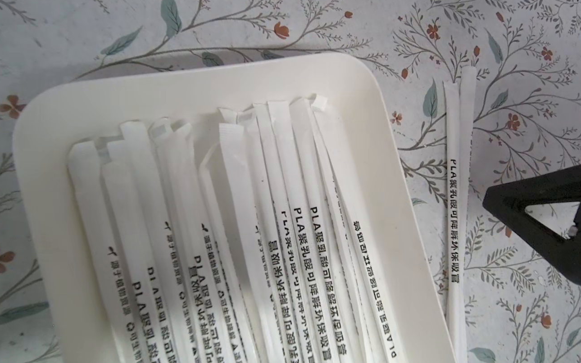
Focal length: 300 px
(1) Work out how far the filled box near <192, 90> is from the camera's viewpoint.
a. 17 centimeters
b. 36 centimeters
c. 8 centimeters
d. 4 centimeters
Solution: a
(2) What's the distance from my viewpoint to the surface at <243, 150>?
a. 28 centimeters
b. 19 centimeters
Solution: b
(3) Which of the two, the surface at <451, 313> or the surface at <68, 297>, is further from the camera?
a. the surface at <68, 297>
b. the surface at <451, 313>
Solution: b
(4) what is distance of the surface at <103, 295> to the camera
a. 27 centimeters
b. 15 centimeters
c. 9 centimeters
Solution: b
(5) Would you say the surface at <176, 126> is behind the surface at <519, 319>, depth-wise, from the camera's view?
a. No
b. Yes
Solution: a
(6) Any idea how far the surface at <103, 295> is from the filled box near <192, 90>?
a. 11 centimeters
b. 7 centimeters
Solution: a
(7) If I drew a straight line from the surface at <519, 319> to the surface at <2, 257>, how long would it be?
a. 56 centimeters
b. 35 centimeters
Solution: b
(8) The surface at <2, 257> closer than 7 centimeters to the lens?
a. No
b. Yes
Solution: a
